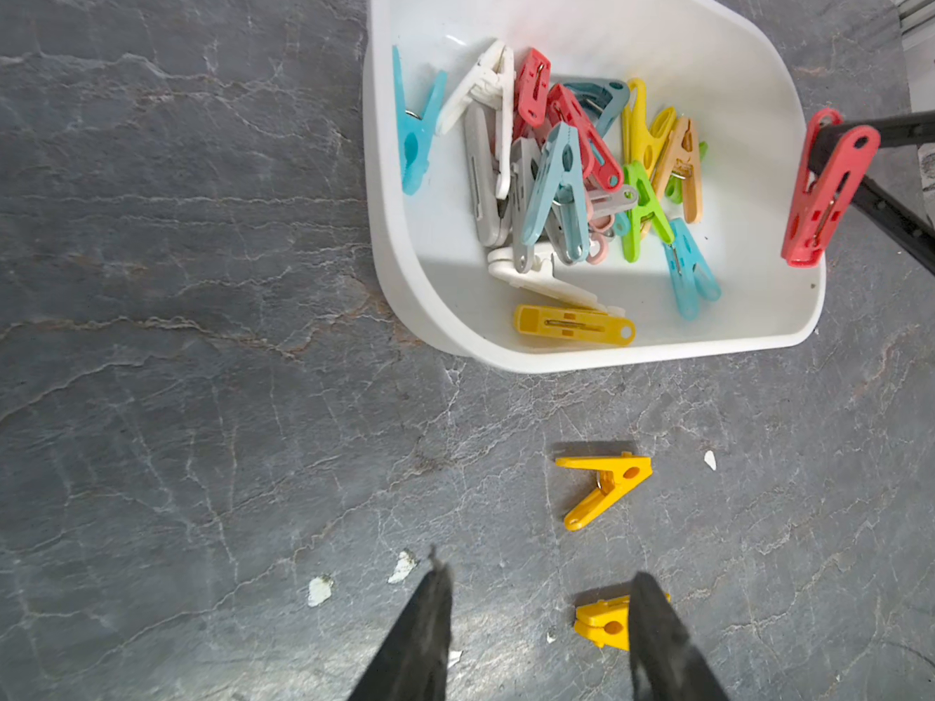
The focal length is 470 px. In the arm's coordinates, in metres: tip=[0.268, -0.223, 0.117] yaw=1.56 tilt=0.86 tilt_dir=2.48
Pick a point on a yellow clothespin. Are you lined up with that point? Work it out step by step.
Yellow clothespin: at (625, 470)
Where the gripper would land, going straight down: (378, 507)
Offset right in the picture ~ 0.116 m
Offset up in the picture ~ 0.007 m
Picture right, in the arm's axes = (cos(yaw), sin(yaw)) = (cos(1.56), sin(1.56)) = (0.011, 1.000)
Picture up, in the arm's axes = (-sin(yaw), cos(yaw)) = (-1.000, 0.011)
Move = offset right * picture right + offset up * picture up = 0.116 * (0.011, 1.000) + 0.007 * (-1.000, 0.011) = (-0.006, 0.116) m
New position = tip + move = (0.268, -0.223) + (-0.006, 0.116) = (0.262, -0.107) m
Distance to move = sqrt((-0.006)**2 + 0.116**2) = 0.116 m
Lined up (within 0.02 m)? 0.116 >= 0.02, so no
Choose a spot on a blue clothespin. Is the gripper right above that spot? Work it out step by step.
Blue clothespin: at (414, 128)
Where the gripper would land, going straight down: (378, 507)
Offset right in the picture ~ 0.001 m
Offset up in the picture ~ 0.141 m
Picture right, in the arm's axes = (cos(yaw), sin(yaw)) = (cos(1.56), sin(1.56)) = (0.011, 1.000)
Picture up, in the arm's axes = (-sin(yaw), cos(yaw)) = (-1.000, 0.011)
Move = offset right * picture right + offset up * picture up = 0.001 * (0.011, 1.000) + 0.141 * (-1.000, 0.011) = (-0.141, 0.003) m
New position = tip + move = (0.268, -0.223) + (-0.141, 0.003) = (0.127, -0.220) m
Distance to move = sqrt((-0.141)**2 + 0.003**2) = 0.141 m
Lined up (within 0.02 m)? 0.141 >= 0.02, so no
